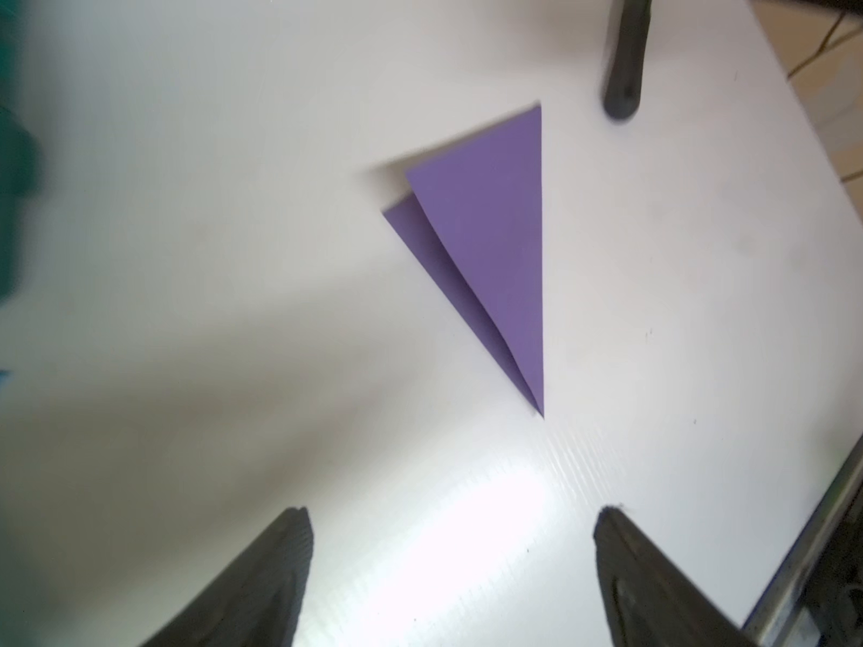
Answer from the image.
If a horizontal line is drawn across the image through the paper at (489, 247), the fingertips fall below it.
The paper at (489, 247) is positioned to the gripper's right.
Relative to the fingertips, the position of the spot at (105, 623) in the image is lower.
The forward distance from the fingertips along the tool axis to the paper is 15.2 cm.
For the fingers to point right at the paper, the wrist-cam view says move up.
